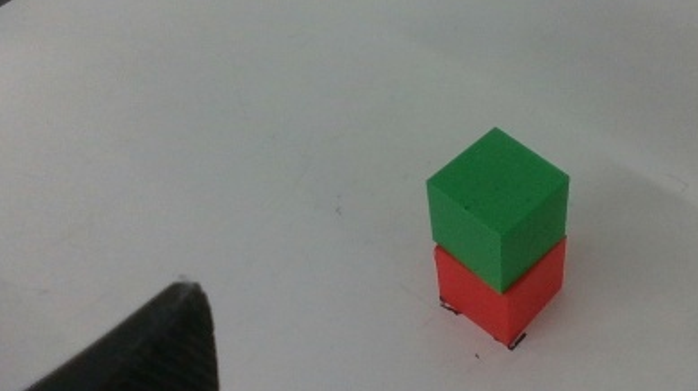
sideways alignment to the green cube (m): right 0.031
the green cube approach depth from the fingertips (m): 0.252
